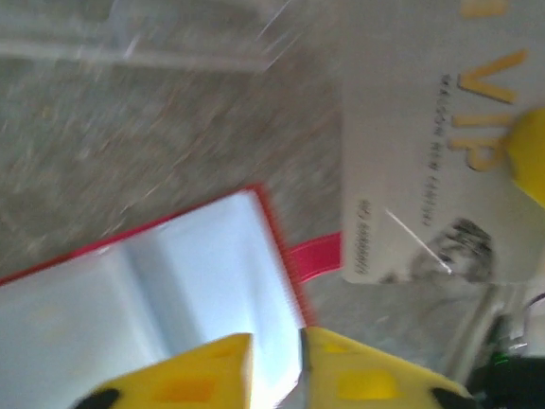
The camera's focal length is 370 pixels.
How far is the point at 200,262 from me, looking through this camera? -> about 15.9 centimetres
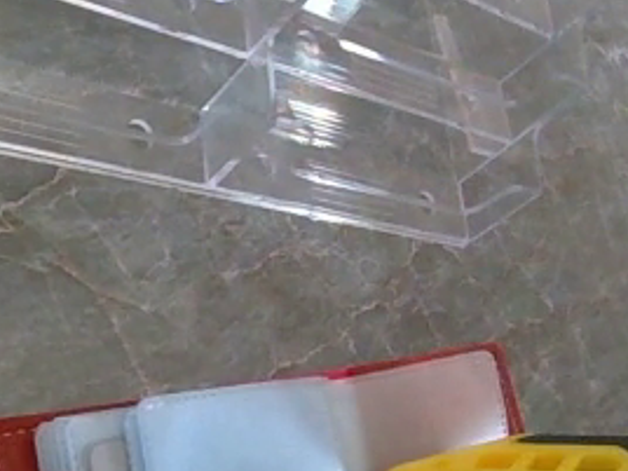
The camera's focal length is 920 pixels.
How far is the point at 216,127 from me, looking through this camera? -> about 23.9 centimetres
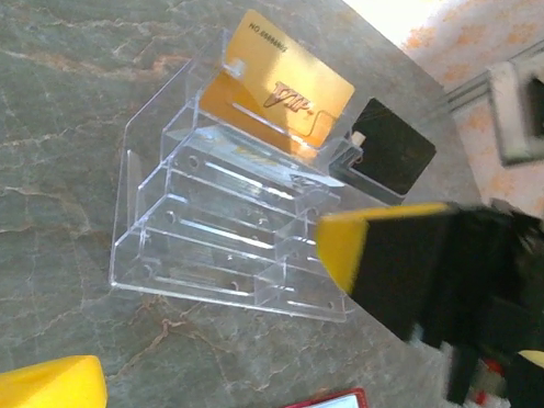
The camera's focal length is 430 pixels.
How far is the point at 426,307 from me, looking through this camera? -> about 17.1 centimetres
